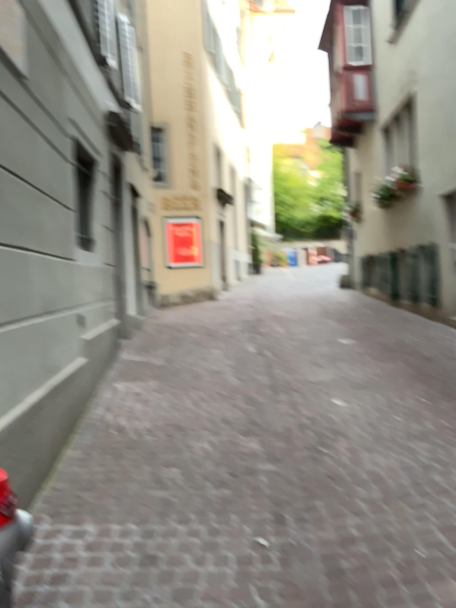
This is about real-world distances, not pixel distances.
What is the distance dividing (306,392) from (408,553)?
2520mm

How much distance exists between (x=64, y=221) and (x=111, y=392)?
1755 mm

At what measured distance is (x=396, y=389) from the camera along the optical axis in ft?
15.1

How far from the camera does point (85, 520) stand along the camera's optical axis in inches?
103

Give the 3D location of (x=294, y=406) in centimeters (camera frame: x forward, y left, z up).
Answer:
(439, -56, -89)

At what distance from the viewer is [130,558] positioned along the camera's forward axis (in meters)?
2.30

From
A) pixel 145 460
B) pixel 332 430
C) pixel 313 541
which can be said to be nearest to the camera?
pixel 313 541

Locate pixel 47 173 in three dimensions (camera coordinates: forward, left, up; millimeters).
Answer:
(3500, 1239, 880)

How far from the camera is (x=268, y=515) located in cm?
266

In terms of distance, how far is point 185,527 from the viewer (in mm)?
2549

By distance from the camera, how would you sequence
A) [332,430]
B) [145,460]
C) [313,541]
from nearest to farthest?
[313,541]
[145,460]
[332,430]

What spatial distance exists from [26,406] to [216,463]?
4.10ft

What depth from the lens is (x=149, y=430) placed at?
392 cm

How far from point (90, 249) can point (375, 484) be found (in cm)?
330

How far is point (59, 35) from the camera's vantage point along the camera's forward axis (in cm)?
407

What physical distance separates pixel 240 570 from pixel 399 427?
1962 millimetres

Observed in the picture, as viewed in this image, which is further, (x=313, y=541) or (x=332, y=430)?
(x=332, y=430)

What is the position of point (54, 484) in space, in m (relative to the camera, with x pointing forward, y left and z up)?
(3.03, 1.03, -1.08)

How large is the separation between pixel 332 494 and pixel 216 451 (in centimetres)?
93

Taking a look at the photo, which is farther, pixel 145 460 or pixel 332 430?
pixel 332 430

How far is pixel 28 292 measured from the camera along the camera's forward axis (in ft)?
9.76

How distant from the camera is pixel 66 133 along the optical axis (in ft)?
13.5
